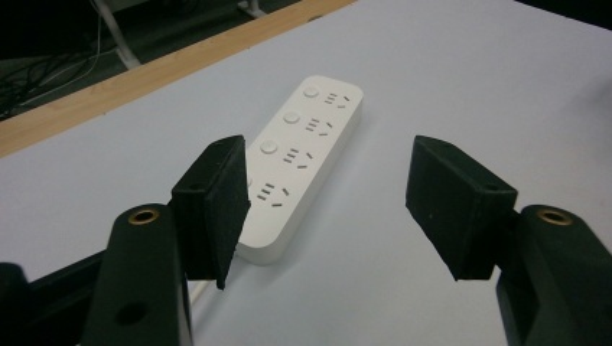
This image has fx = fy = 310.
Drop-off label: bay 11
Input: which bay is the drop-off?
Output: The drop-off is bay 11.
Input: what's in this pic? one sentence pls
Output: A white power strip with nothing plugged in lies on a pale tabletop, seen between two dark gripper jaws.
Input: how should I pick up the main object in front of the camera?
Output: Grip the power strip across its narrow sides and avoid tugging on the cord.
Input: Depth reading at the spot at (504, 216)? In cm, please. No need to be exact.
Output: 8 cm
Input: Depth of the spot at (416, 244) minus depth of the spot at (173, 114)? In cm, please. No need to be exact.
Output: -10 cm
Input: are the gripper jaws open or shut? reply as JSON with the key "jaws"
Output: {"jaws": "open"}
